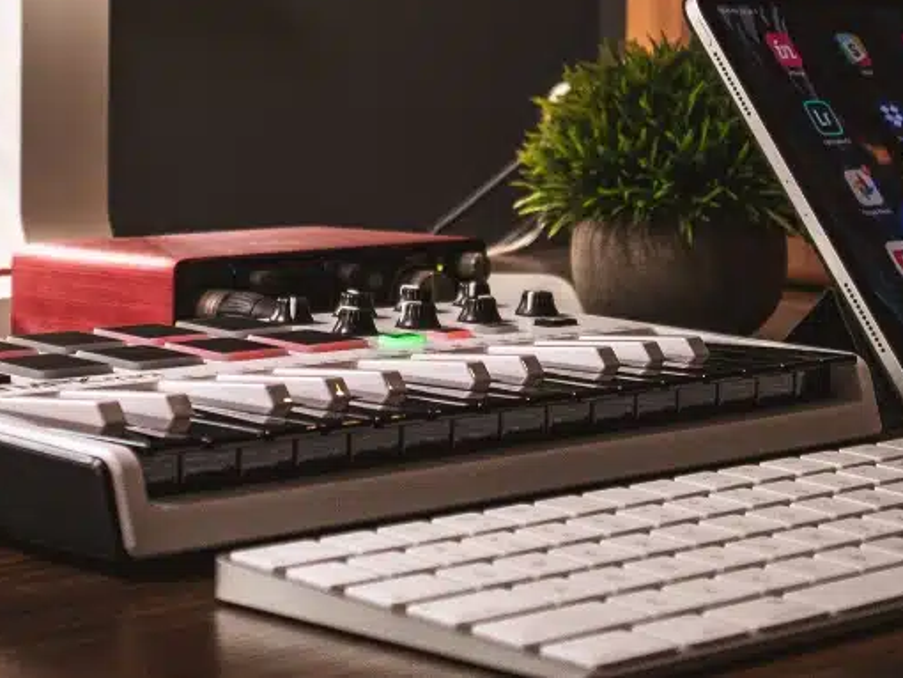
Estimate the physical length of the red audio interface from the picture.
0.19 metres.

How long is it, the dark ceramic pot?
0.09 metres.

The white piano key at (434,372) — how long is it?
0.04 metres.

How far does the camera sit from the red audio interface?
1.24 metres.

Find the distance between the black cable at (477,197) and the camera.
1.73 metres.

